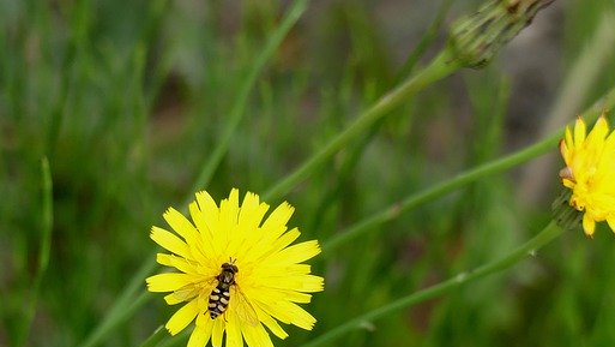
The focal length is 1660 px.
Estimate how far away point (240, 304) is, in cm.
27.2
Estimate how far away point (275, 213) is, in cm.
26.7
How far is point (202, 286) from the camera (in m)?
0.268
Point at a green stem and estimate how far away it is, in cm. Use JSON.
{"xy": [512, 159], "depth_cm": 30.8}
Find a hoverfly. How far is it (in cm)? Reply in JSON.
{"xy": [222, 295], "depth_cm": 26.7}
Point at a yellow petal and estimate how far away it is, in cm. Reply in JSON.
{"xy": [169, 281], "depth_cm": 26.4}
